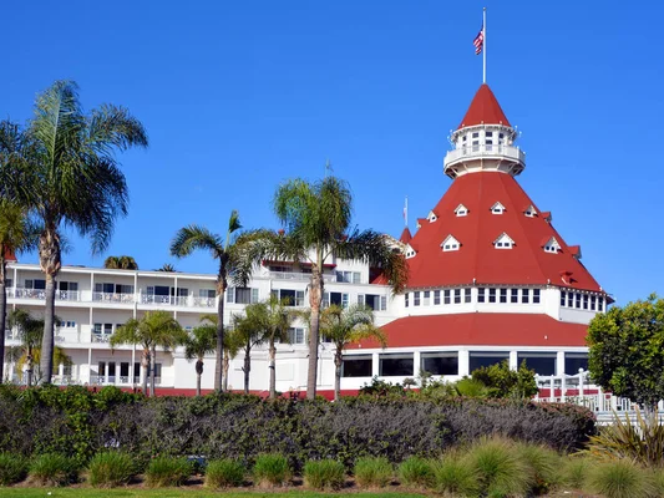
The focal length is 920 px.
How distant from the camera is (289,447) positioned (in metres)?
20.7

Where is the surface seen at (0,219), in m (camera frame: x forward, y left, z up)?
(32.90, 11.87, 1.05)

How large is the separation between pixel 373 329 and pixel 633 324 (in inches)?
895

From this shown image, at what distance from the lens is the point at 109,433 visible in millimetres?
20566

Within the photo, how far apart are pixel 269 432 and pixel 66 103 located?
12.1 metres

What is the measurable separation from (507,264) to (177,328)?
979 inches

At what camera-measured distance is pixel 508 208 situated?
72.4 metres

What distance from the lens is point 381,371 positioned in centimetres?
6566

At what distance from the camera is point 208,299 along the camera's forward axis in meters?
71.4

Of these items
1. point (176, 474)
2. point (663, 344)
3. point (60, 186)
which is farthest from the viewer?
point (663, 344)

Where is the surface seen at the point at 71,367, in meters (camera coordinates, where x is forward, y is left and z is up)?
(68.08, 19.29, -8.81)

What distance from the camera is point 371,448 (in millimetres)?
20978

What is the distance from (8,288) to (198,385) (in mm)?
18194

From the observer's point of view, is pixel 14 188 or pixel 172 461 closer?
pixel 172 461

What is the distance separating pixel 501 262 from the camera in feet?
225

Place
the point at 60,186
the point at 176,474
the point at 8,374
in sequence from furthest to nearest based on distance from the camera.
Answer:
the point at 8,374
the point at 60,186
the point at 176,474

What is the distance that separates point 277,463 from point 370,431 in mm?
2679

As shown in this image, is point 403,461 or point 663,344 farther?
point 663,344

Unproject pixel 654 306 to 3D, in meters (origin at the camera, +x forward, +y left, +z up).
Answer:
(37.55, -13.11, -2.35)

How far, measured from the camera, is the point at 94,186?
2688 cm

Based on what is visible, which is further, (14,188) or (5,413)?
(14,188)

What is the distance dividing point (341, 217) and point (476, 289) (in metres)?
36.2

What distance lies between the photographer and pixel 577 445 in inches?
975
